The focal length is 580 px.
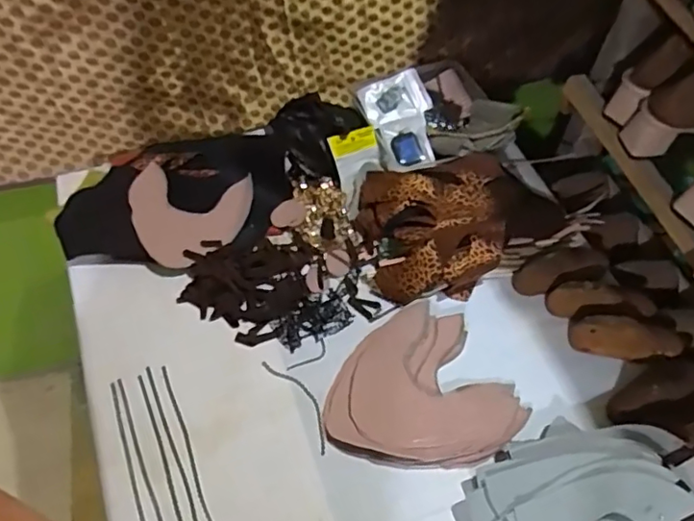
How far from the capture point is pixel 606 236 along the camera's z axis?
35.61 inches

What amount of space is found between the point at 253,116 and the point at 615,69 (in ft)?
1.910

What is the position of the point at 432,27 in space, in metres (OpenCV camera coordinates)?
(0.142, -0.389, 0.972)

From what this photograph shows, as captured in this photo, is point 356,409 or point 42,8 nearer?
point 356,409

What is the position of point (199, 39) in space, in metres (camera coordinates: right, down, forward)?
(-0.222, -0.332, 0.876)

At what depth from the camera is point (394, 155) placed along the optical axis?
86.8 centimetres

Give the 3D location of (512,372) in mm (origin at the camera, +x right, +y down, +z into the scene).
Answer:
(206, 139, 722)

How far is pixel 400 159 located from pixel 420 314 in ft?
0.836

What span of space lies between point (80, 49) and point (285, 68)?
30.9 centimetres

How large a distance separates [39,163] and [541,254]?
81.4cm

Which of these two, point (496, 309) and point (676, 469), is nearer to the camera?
point (676, 469)

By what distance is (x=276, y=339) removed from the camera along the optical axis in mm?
731

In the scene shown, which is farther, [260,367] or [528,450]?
[260,367]

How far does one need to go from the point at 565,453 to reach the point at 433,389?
159 mm

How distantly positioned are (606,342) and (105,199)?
690 mm

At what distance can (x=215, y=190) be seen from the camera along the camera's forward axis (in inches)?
33.09

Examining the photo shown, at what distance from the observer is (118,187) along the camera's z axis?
2.703 feet

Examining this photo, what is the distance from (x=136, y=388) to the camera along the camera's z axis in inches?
27.06

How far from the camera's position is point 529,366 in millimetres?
731

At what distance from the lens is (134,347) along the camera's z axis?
71.3 centimetres

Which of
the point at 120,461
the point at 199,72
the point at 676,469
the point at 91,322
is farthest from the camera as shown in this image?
the point at 199,72

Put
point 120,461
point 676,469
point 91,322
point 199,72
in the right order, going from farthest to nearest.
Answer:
point 199,72 > point 91,322 > point 120,461 > point 676,469

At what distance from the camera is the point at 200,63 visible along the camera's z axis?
91.5cm
